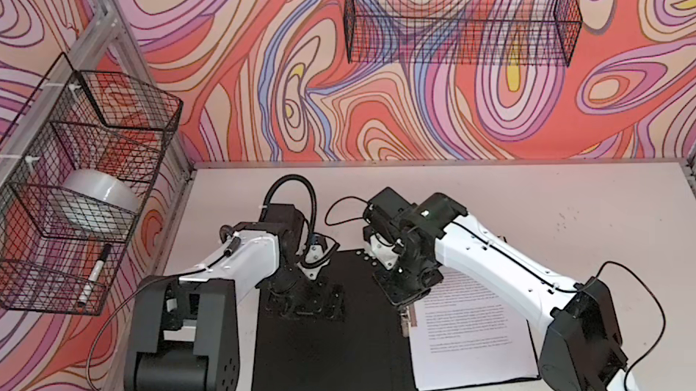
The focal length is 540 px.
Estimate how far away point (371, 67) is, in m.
1.09
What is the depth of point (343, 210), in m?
0.79
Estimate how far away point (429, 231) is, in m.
0.68
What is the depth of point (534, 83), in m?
1.13
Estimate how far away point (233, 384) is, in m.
0.55
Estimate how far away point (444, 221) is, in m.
0.69
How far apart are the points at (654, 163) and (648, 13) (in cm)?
39.4
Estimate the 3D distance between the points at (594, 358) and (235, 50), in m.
0.87
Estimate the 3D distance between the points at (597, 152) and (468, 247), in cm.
73.2
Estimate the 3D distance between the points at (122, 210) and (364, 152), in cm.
61.6
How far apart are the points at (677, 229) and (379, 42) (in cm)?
72.2
